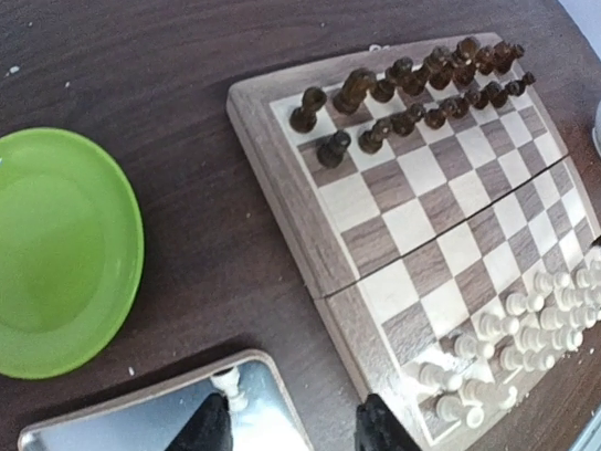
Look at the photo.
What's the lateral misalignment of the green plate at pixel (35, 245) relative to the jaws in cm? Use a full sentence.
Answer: The lateral shift required before the jaws line up with the green plate is 15.8 cm left.
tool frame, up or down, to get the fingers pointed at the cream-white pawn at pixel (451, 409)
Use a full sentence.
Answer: For pointing at the cream-white pawn at pixel (451, 409), the required vertical shift in the end effector's frame is down.
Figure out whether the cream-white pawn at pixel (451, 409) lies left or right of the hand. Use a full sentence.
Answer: Measured against the claw, the cream-white pawn at pixel (451, 409) lies right.
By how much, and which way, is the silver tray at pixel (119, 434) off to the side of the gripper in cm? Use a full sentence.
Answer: Centering the tool tip on the silver tray calls for a sideways translation of 10.2 cm left.
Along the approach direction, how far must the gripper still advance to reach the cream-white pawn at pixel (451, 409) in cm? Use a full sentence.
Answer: To be level with the cream-white pawn at pixel (451, 409), the gripper must still advance 6.5 cm.
